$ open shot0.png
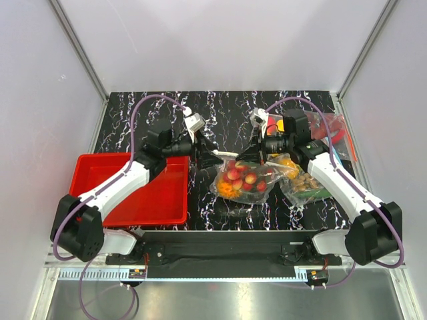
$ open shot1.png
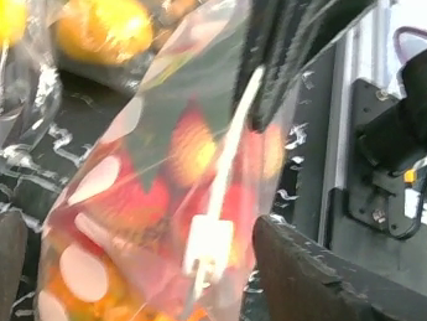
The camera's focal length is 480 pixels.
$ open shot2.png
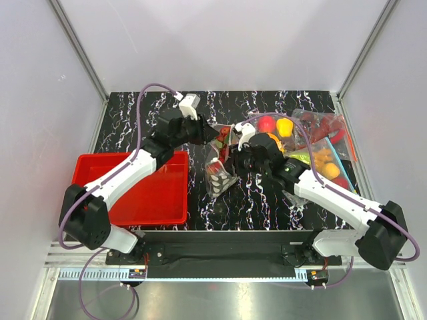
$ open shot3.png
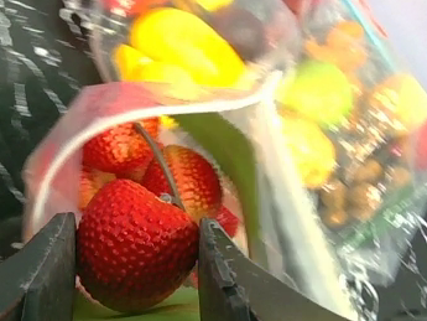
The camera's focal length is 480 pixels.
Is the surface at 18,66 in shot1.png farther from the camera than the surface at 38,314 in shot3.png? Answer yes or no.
Yes.
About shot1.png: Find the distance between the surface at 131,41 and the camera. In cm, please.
42.9
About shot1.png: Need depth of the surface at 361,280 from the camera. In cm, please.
9.8
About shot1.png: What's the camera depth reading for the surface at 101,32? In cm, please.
40.4
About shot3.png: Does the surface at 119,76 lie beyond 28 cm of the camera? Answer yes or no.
Yes.
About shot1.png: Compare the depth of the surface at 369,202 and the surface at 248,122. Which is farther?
surface at 369,202
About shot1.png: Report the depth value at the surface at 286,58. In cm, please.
16.6
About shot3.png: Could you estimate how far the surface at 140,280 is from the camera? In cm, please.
13.3
